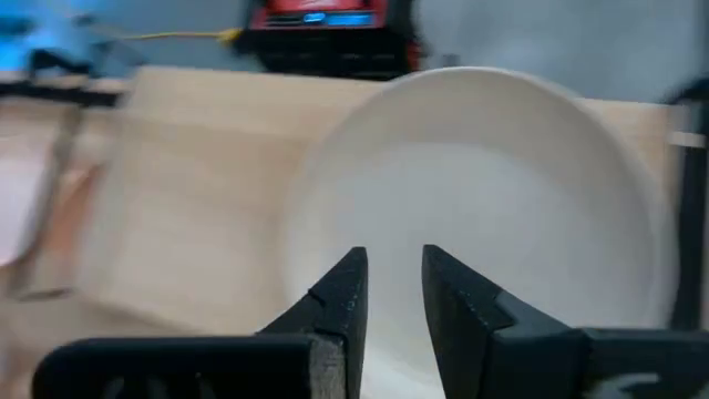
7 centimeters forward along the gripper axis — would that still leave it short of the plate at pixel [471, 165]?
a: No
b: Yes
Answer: b
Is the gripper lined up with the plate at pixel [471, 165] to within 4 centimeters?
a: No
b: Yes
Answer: a
